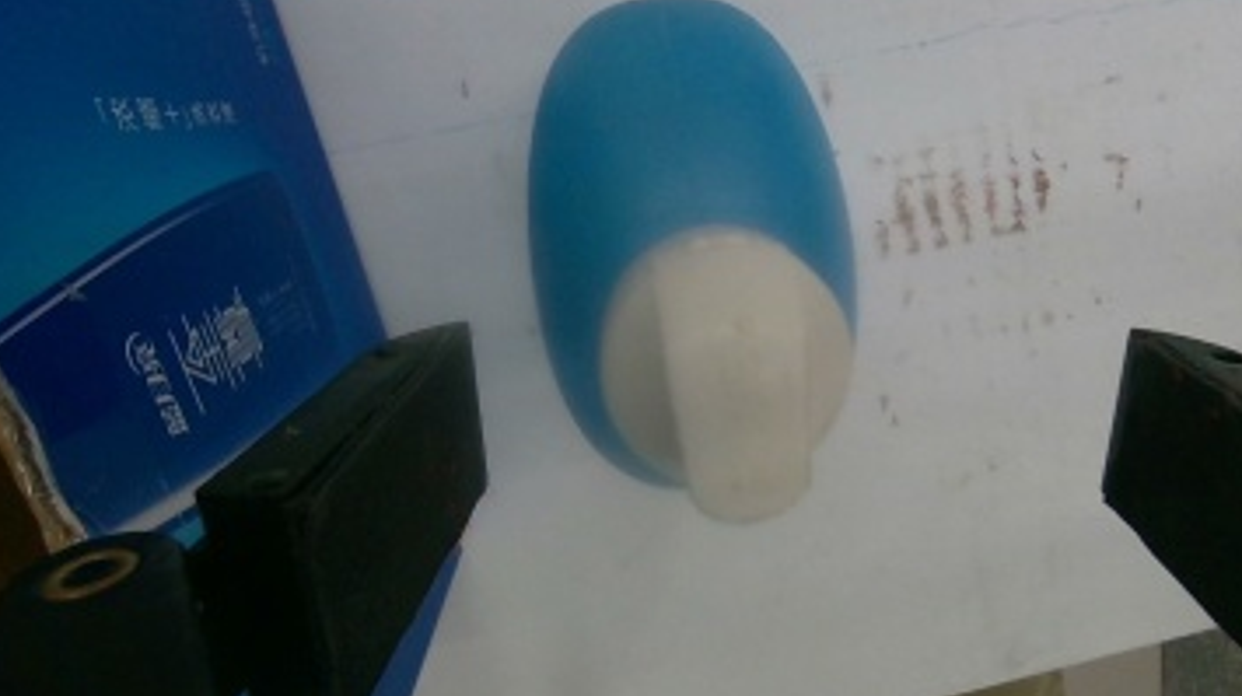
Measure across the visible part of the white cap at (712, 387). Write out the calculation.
Real size: about 3.3 cm
Opposite edges: (675, 477), (773, 242)
Size in pixels = sqrt((773 - 675)^2 + (477 - 242)^2) = 255 px
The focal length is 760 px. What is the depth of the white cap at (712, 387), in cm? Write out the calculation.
Depth = focal length * real size / size in pixels = 760 * 3.3 / 255 = 9.8 cm
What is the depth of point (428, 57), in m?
0.252
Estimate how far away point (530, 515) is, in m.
0.303
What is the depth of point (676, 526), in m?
0.314
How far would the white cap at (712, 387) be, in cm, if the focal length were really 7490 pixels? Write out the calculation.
Depth = focal length * real size / size in pixels = 7490 * 3.3 / 255 = 96.9 cm
